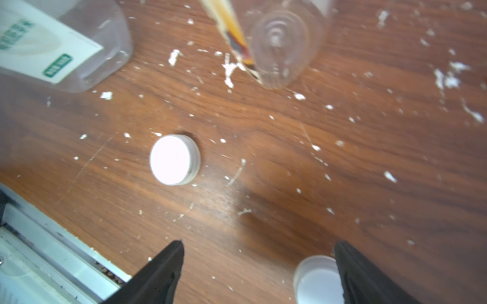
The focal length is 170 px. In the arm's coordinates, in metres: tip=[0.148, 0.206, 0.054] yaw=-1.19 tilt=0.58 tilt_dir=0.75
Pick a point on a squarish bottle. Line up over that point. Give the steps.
Squarish bottle: pixel (66, 41)
Where the gripper would land: (265, 225)
Error right in the image ≈ -0.150 m
Error up in the image ≈ 0.133 m
Image right, in the arm's axes = (cos(yaw), sin(yaw)) = (cos(-1.19), sin(-1.19)) = (0.372, -0.928)
Image up, in the arm's axes = (-sin(yaw), cos(yaw)) = (0.928, 0.372)
Move = error right × image right + error up × image up = -0.150 × (0.372, -0.928) + 0.133 × (0.928, 0.372) = (0.068, 0.189) m
Goal = tip + move = (0.148, 0.206) + (0.068, 0.189) = (0.216, 0.395) m
Distance to move = √(0.068² + 0.189²) = 0.201 m
Already lined up (within 0.02 m)? 0.201 ≥ 0.02, so no
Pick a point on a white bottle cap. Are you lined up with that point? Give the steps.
White bottle cap: pixel (175, 153)
Where the gripper would land: (265, 225)
Error right in the image ≈ -0.073 m
Error up in the image ≈ 0.053 m
Image right, in the arm's axes = (cos(yaw), sin(yaw)) = (cos(-1.19), sin(-1.19)) = (0.372, -0.928)
Image up, in the arm's axes = (-sin(yaw), cos(yaw)) = (0.928, 0.372)
Move = error right × image right + error up × image up = -0.073 × (0.372, -0.928) + 0.053 × (0.928, 0.372) = (0.022, 0.087) m
Goal = tip + move = (0.148, 0.206) + (0.022, 0.087) = (0.170, 0.293) m
Distance to move = √(0.022² + 0.087²) = 0.090 m
Lined up (within 0.02 m)? 0.090 ≥ 0.02, so no
